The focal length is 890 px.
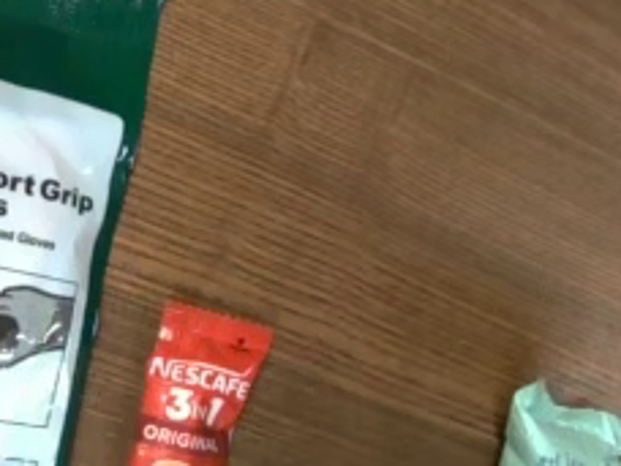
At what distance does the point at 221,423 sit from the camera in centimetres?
24.9

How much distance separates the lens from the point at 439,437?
0.965 feet

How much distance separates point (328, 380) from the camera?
27.6cm

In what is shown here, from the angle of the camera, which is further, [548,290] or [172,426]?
[548,290]

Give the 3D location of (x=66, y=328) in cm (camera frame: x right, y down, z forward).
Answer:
(-6.4, 2.5, 22.7)

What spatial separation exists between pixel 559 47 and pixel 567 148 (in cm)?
3.5

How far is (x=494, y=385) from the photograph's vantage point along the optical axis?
0.30 meters

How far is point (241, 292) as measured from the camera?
0.26 m

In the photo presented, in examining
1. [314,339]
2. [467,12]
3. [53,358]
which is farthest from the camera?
[467,12]

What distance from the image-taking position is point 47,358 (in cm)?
22.4

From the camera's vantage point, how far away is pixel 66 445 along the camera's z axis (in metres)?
0.23

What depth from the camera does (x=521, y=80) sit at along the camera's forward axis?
1.018 ft

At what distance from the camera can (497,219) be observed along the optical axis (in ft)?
1.00

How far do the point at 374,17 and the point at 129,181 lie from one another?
9.7 cm

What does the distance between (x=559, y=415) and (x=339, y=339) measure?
0.09 metres

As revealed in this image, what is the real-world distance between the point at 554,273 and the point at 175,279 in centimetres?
13.6

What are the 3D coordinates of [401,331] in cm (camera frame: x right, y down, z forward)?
(2.8, 3.1, 28.8)

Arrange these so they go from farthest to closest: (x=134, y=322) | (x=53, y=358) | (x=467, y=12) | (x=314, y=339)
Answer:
(x=467, y=12) > (x=314, y=339) > (x=134, y=322) > (x=53, y=358)

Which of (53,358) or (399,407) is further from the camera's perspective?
(399,407)

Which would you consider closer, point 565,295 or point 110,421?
point 110,421

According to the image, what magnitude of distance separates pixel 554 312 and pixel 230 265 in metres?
0.12

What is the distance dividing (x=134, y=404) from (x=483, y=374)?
4.67 inches

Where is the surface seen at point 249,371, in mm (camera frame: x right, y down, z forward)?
(-18, 39, 253)
